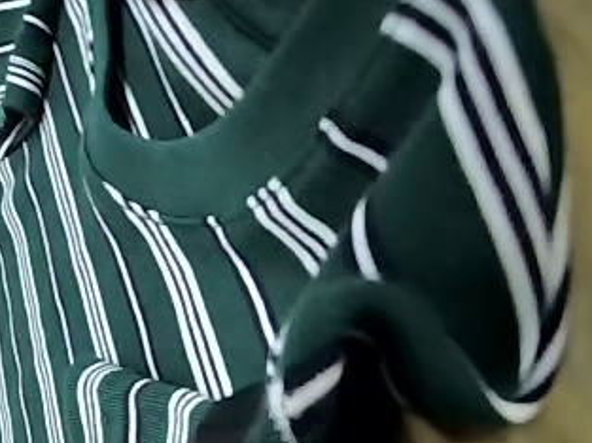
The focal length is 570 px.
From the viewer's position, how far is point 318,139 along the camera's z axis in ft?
0.331

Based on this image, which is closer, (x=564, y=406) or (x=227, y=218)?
(x=564, y=406)

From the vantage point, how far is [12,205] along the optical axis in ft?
0.690

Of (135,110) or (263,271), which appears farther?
(135,110)

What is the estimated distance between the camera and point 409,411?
0.249 ft

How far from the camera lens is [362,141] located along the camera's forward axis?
9.4cm

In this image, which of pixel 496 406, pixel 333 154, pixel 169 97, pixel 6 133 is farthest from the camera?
pixel 6 133

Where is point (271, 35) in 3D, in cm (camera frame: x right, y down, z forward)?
(-0.5, -3.5, 12.2)

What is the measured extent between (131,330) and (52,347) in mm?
47

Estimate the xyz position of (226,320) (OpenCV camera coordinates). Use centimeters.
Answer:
(-1.4, 2.0, 11.3)

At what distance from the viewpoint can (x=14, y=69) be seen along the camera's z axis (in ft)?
0.715

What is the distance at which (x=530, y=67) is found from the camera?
0.265 feet

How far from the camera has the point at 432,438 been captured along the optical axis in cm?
7.7

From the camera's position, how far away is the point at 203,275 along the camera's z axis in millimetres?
120

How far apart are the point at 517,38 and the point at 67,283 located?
13.5cm

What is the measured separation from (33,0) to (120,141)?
0.114 m

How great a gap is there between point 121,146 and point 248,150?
0.169 feet

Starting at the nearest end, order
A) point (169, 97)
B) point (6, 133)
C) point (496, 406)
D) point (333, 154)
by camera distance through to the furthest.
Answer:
point (496, 406) < point (333, 154) < point (169, 97) < point (6, 133)

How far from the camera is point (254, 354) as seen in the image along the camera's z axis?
0.347ft

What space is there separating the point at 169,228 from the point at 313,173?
4.5 cm

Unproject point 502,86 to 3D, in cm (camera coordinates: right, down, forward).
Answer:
(2.7, -1.7, 8.0)

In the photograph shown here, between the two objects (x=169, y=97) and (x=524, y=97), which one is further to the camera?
(x=169, y=97)
